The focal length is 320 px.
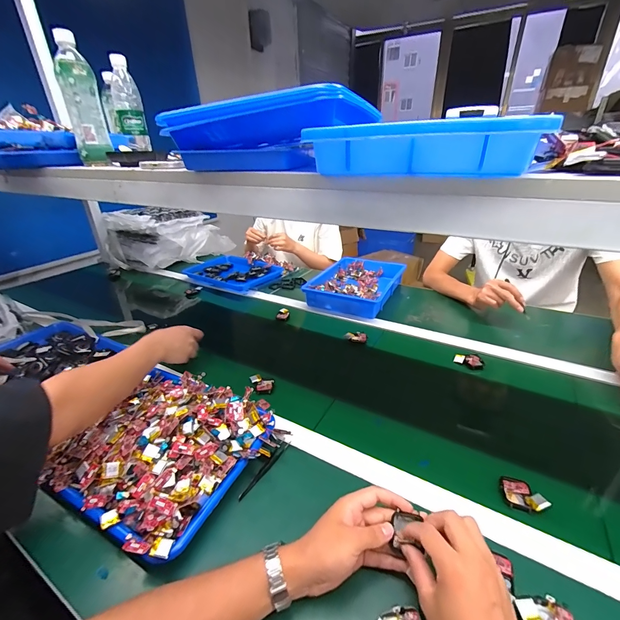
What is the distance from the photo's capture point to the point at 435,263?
1054mm

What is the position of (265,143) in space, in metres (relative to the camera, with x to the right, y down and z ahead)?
(-0.080, -0.303, 0.578)

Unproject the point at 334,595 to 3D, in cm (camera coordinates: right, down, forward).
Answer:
(2.7, 31.6, 35.2)

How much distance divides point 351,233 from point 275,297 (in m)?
1.860

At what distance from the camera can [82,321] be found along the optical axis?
2.906 ft

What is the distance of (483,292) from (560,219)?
0.609 metres

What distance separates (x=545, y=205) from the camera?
270mm

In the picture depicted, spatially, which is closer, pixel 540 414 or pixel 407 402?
pixel 540 414

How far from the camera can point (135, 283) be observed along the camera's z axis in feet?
4.217

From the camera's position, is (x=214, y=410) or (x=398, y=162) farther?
(x=214, y=410)

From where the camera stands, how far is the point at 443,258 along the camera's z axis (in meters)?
1.044

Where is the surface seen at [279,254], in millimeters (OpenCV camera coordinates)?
(-131, -244, 1385)

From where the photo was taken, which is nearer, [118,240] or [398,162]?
[398,162]

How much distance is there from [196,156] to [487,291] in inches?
29.55

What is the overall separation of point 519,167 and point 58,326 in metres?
1.035

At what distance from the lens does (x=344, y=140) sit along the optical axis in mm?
302

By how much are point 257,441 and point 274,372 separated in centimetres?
88.2

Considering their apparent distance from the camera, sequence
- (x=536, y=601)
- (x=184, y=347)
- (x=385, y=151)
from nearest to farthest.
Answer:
1. (x=385, y=151)
2. (x=536, y=601)
3. (x=184, y=347)

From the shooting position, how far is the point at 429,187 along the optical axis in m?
0.307

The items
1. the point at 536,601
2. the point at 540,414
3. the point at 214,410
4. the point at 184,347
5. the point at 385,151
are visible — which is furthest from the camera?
the point at 540,414

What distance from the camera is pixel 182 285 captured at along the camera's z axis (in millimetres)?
1309

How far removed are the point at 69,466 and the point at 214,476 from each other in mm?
208

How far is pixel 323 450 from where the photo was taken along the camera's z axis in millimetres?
538
